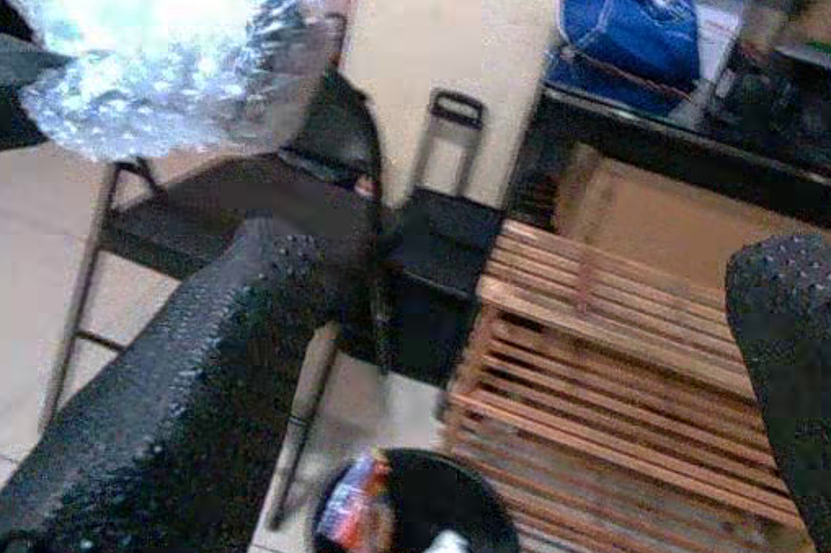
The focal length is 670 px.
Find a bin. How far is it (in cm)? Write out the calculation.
Pixel: (418, 535)
Opposite edges: (312, 523), (513, 523)
Size in pixels = 513 - 312 = 201 px
True size ≈ 23.5 cm
Distance from the camera = focal length * true size / size in pixels = 670 * 23.5 / 201 = 78.3 cm
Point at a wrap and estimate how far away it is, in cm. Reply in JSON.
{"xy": [139, 15], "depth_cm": 16.3}
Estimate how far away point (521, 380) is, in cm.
99.5
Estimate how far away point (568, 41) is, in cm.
129.4
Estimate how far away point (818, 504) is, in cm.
8.2
